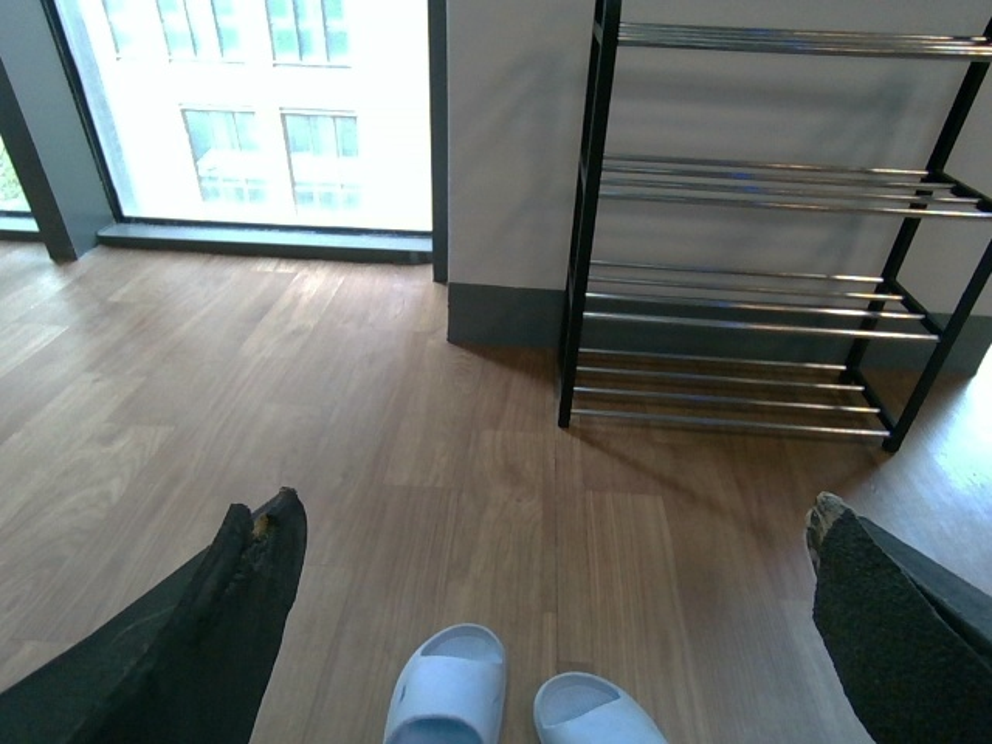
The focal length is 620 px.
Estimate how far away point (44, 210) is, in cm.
138.6
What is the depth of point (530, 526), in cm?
74.1
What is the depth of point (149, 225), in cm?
153.0
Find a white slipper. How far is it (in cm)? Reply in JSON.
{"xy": [450, 693], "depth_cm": 50.9}
